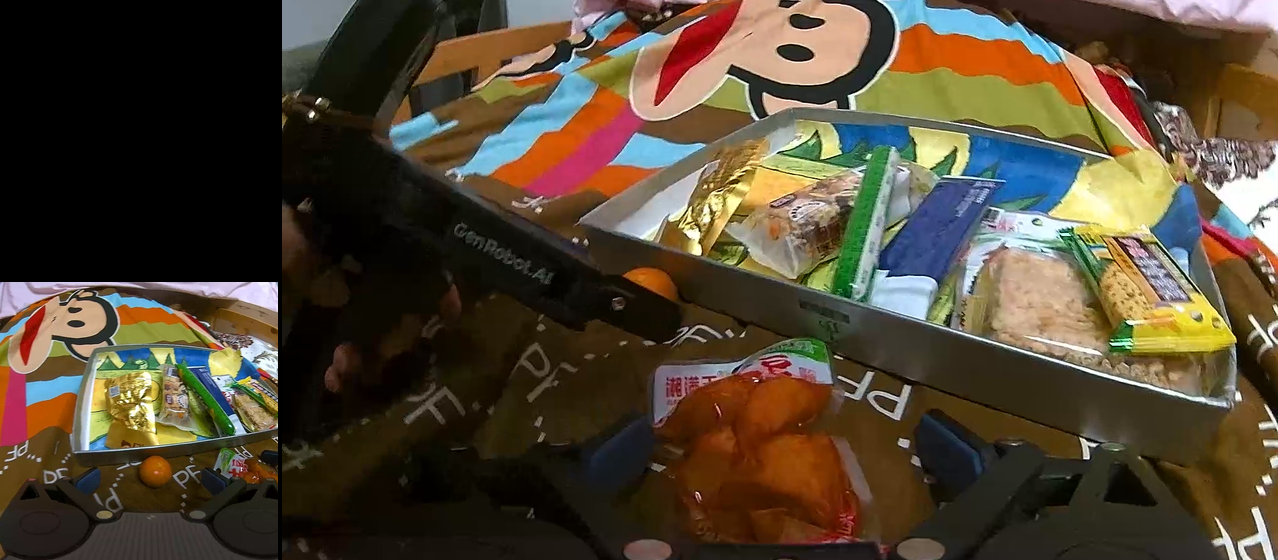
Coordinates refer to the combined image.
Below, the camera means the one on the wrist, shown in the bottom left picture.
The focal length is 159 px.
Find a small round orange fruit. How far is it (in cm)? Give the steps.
Position in the image: (154, 471)
Endpoints: (141, 480), (169, 463)
Apparent size = sqrt((169 - 141)^2 + (480 - 463)^2) = 33 px
True size: about 3.3 cm
Depth = focal length * true size / apparent size = 159 * 3.3 / 33 = 15.9 cm
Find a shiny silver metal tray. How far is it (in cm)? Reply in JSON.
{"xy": [79, 410], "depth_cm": 18.6}
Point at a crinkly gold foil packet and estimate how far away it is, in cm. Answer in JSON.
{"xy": [132, 402], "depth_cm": 18.7}
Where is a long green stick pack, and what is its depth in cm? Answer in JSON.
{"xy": [205, 401], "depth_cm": 20.0}
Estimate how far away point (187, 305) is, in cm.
63.2
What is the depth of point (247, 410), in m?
0.215
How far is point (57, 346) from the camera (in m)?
0.265
